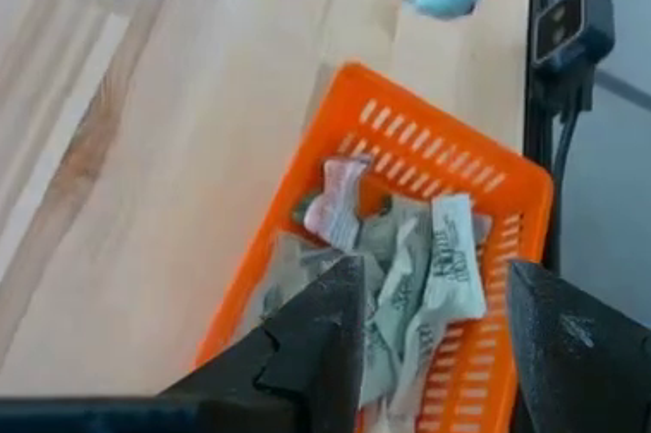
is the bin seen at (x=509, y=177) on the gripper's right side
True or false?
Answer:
True.
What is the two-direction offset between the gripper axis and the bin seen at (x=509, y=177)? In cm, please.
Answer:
Right 4.3 centimeters, down 2.5 centimeters.
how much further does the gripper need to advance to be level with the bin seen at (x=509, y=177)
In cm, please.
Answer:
14.6 centimeters.
